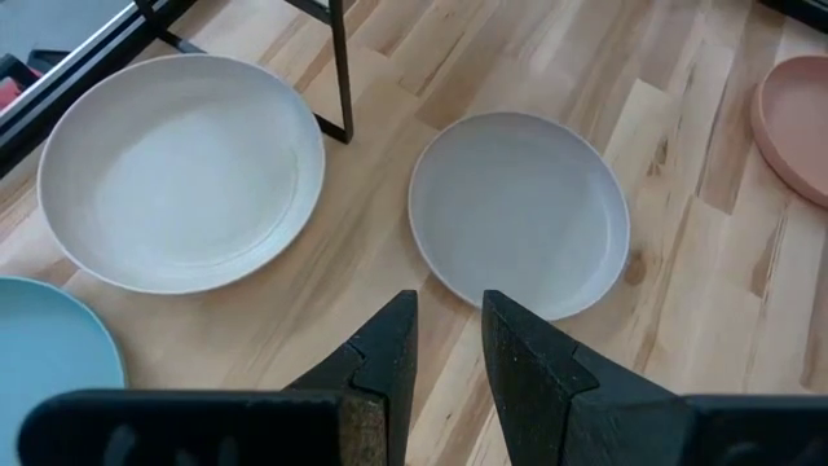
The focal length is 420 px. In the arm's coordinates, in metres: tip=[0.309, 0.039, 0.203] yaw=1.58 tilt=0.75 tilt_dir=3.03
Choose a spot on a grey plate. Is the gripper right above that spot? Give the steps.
Grey plate: pixel (520, 210)
Going straight down, the gripper lands at: (397, 375)
Error right in the image ≈ 0.104 m
Error up in the image ≈ 0.137 m
Image right, in the arm's axes = (cos(yaw), sin(yaw)) = (cos(1.58), sin(1.58)) = (-0.009, 1.000)
Image up, in the arm's axes = (-sin(yaw), cos(yaw)) = (-1.000, -0.009)
Move = error right * image right + error up * image up = 0.104 * (-0.009, 1.000) + 0.137 * (-1.000, -0.009) = (-0.138, 0.103) m
Goal = tip + move = (0.309, 0.039) + (-0.138, 0.103) = (0.171, 0.142) m
Length of the move = sqrt((-0.138)^2 + 0.103^2) = 0.172 m
Lined up (within 0.02 m)? 0.172 >= 0.02, so no
